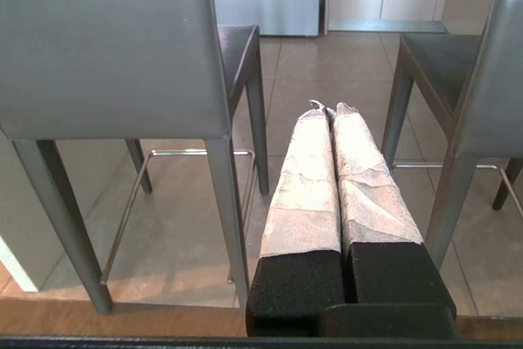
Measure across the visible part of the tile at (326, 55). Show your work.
Actual size ~ 60.4 cm
Edges: (280, 55), (386, 57)
Size in pixels = sqrt((386 - 280)**2 + (57 - 55)**2) = 106 px
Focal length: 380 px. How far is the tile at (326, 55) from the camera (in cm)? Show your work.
Distance from the camera = focal length * actual size / size in pixels = 380 * 60.4 / 106 = 216.5 cm
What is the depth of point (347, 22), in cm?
243.6
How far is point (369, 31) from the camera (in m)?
2.468
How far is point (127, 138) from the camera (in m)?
0.620
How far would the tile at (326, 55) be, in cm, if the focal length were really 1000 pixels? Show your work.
Distance from the camera = focal length * actual size / size in pixels = 1000 * 60.4 / 106 = 569.8 cm
